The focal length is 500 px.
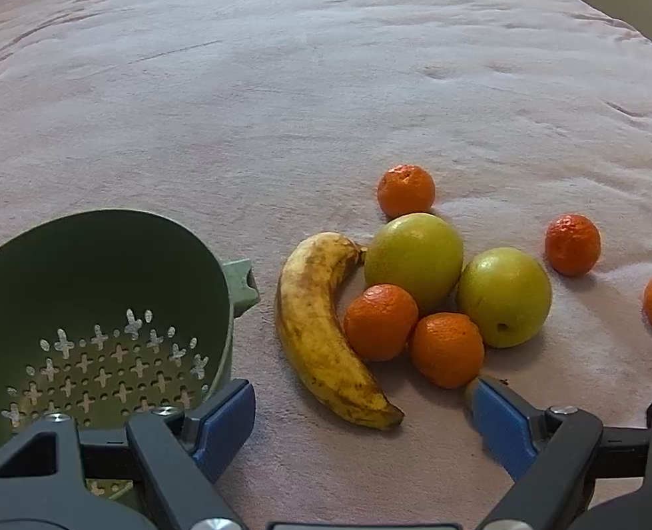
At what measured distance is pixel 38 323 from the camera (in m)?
0.299

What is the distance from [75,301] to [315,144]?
0.273 meters

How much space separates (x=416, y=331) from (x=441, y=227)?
76 millimetres

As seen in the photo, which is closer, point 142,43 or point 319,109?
point 319,109

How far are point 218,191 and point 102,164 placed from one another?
0.470 feet

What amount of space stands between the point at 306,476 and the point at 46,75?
71.8 cm

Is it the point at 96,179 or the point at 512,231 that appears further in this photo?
the point at 96,179

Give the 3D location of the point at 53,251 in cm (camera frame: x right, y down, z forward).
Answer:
(-17.8, -0.9, 29.0)

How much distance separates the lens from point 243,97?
55.7 cm

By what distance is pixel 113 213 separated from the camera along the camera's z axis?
0.953 ft

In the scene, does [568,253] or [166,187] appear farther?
[166,187]

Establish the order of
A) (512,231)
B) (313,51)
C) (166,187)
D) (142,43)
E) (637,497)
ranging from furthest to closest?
(142,43) > (313,51) > (166,187) > (512,231) > (637,497)

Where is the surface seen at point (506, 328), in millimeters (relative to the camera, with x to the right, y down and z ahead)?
(111, 39, 293)

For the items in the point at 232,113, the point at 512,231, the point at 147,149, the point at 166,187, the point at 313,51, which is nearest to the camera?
the point at 512,231

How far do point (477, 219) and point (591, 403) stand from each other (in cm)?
18.1

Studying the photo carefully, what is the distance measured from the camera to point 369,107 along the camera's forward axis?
1.742ft

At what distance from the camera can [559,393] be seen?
0.283m

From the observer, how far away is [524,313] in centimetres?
29.2

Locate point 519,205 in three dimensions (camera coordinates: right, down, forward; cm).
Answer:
(16.9, -5.3, 41.2)

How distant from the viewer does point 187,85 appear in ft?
1.931

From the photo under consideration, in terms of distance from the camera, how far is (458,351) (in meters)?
0.278

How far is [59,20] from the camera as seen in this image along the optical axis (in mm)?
884

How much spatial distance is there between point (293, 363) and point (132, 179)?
0.268 meters
